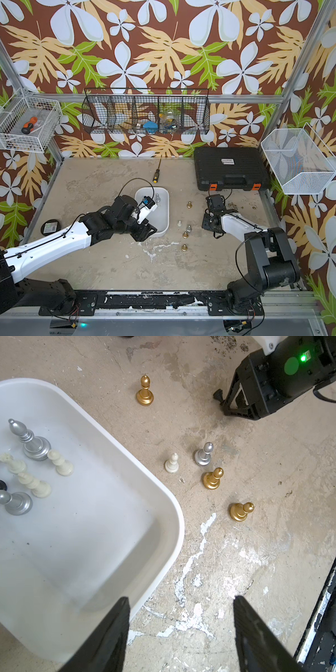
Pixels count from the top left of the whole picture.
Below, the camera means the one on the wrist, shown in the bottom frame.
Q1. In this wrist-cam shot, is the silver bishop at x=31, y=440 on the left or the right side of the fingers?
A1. left

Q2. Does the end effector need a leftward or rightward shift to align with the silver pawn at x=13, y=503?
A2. left

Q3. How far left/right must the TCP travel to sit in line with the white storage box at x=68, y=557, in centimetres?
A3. 13.3 centimetres to the left

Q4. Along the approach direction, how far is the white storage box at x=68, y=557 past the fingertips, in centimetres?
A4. 10.4 centimetres

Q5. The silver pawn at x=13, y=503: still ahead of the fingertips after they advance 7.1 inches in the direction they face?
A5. no

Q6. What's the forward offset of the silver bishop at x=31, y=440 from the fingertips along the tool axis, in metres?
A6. 0.161 metres

